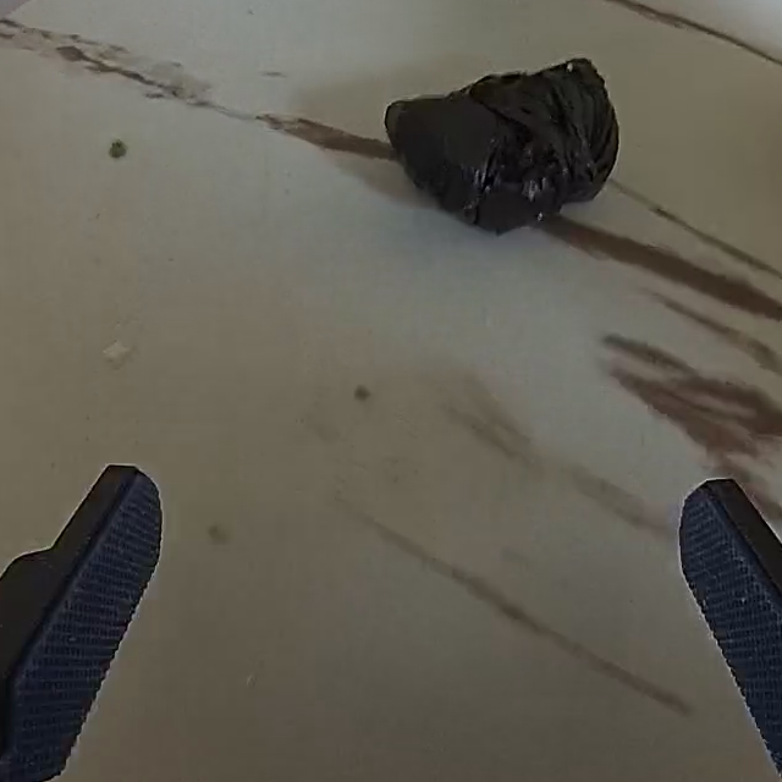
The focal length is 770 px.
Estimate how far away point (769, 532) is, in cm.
9.5
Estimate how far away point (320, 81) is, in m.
0.231
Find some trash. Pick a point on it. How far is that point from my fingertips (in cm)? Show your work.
Where the fingertips would meet: pixel (415, 479), depth ≈ 13.1 cm
Trash: pixel (511, 147), depth ≈ 18.3 cm
Ahead = object depth - fingertip depth = 18.3 - 13.1 = 5.2 cm
Right of the fingertips ≈ 2.3 cm
Down from the fingertips ≈ -6.7 cm
Distance = √(ahead² + right² + down²) = √(5.2² + 2.3² + (-6.7)²) = 8.8 cm
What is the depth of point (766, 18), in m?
0.272
